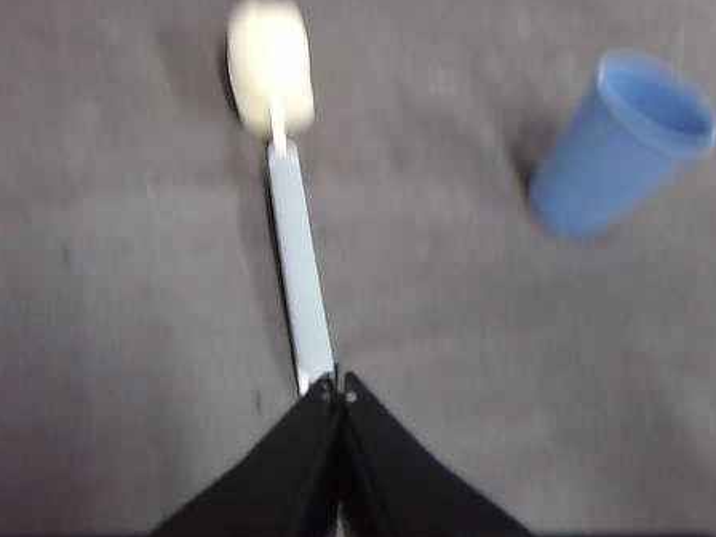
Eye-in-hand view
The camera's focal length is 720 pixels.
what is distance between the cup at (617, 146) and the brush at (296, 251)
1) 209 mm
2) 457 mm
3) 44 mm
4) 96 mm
1
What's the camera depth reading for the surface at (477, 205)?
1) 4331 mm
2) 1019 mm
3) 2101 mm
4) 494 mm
4
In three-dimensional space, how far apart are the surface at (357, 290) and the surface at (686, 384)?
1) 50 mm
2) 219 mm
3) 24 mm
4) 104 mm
2
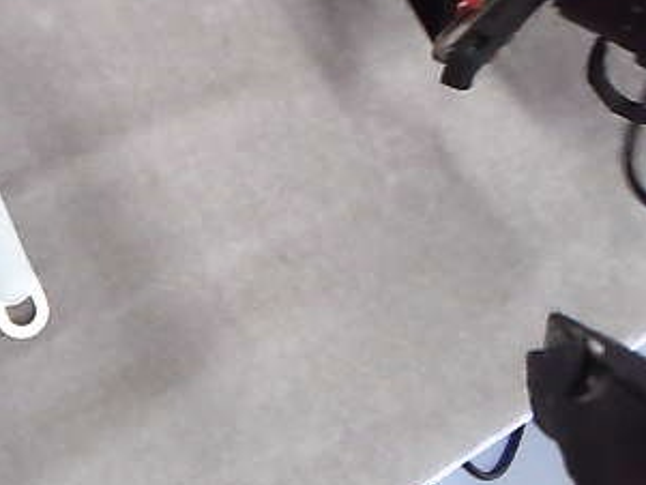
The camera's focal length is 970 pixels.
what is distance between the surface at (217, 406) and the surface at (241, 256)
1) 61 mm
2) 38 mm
1
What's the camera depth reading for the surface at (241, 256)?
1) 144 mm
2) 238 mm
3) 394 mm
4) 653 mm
3
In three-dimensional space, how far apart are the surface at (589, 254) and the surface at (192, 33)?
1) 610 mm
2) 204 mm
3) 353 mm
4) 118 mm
2
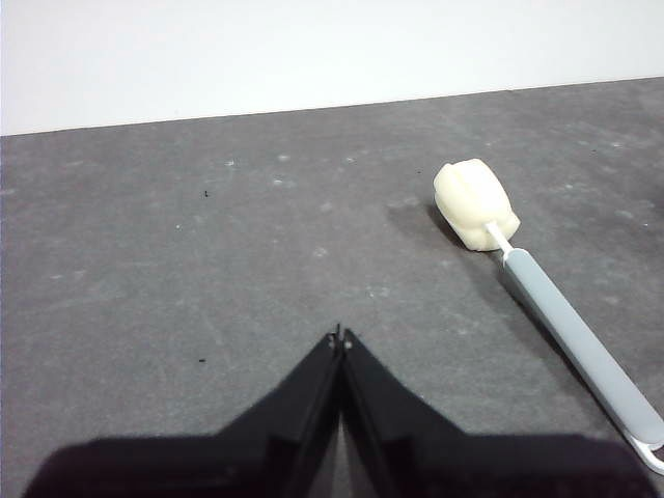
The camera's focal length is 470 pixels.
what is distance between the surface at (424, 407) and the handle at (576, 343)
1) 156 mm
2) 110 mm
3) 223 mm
3
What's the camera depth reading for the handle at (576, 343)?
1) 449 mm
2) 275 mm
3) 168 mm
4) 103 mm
2
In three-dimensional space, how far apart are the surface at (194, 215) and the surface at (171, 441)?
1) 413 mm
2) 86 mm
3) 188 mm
1
